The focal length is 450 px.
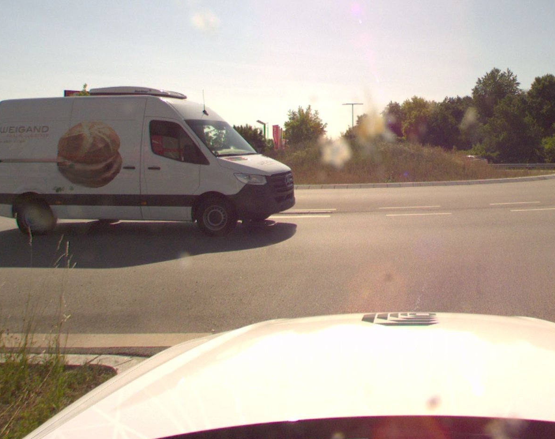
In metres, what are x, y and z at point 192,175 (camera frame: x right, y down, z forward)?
(-1.39, -0.80, 8.65)

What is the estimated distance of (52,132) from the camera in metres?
9.72

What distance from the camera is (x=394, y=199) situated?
42.7 feet

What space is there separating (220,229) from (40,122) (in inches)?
154

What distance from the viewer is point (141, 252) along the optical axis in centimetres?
765

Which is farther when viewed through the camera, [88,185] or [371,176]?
[371,176]

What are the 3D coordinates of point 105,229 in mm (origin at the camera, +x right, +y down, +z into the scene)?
(-3219, 99, 10302)

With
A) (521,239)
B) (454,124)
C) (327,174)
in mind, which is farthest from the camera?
(454,124)

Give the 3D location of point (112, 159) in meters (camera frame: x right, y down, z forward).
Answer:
(-2.87, -1.15, 9.27)

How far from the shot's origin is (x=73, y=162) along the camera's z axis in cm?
958

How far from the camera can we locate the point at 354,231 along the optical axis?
26.8 feet

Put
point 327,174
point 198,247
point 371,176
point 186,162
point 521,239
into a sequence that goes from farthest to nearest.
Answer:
1. point 327,174
2. point 371,176
3. point 186,162
4. point 198,247
5. point 521,239

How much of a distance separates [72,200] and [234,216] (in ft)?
10.1

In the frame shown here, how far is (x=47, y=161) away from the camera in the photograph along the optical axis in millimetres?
9742

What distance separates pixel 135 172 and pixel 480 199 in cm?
865

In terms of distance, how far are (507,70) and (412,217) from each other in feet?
223

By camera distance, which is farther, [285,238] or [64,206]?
[64,206]

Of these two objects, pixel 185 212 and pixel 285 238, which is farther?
pixel 185 212

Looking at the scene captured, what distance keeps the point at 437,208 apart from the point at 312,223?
11.3 ft

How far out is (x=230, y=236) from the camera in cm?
861

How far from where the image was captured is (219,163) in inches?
340

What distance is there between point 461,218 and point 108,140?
688cm

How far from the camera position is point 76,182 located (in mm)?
9565
